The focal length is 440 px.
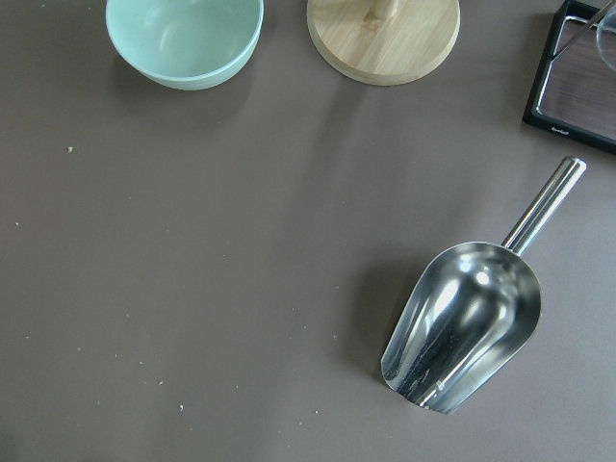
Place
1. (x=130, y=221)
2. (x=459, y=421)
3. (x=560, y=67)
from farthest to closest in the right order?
(x=560, y=67)
(x=130, y=221)
(x=459, y=421)

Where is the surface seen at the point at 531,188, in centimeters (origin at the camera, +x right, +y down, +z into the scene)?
(20.7, -3.9, 41.5)

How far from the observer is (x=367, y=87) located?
431 millimetres

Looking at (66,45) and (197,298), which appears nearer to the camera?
(197,298)

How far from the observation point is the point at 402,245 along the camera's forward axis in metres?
0.403

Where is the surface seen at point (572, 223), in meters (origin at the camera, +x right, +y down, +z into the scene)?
(0.242, -0.005, 0.409)

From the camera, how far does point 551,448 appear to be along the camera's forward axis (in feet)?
1.222

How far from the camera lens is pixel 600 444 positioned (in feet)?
1.225

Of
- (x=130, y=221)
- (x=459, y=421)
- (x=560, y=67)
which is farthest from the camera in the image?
(x=560, y=67)

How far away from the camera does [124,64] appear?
0.432m

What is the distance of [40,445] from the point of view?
1.204 ft

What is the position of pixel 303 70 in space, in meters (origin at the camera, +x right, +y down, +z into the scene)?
(-0.005, -0.155, 0.433)

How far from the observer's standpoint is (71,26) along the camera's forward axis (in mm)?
439

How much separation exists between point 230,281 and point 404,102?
23.6 cm

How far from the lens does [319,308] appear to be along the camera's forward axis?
0.391 meters

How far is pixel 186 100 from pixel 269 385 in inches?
10.77

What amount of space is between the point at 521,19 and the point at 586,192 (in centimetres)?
18.6

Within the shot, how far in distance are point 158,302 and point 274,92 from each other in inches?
8.77

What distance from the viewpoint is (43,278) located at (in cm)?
39.3

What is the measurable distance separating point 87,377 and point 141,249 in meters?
0.117

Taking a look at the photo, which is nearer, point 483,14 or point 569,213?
point 569,213

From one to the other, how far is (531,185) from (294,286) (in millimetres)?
240

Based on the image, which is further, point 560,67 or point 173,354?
point 560,67
